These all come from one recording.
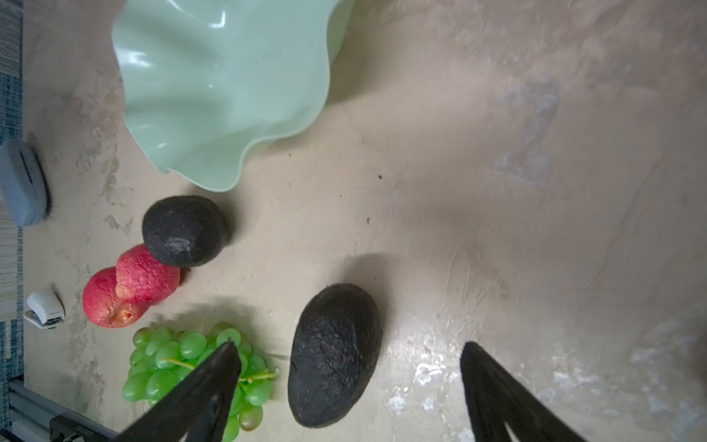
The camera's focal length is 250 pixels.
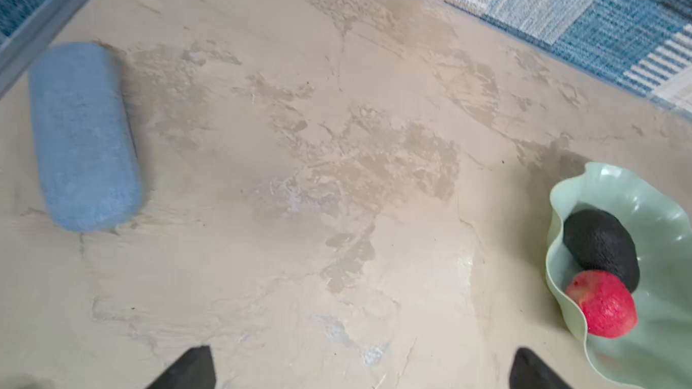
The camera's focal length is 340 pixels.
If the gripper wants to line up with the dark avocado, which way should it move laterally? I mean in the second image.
Right.
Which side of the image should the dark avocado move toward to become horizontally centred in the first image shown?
Right.
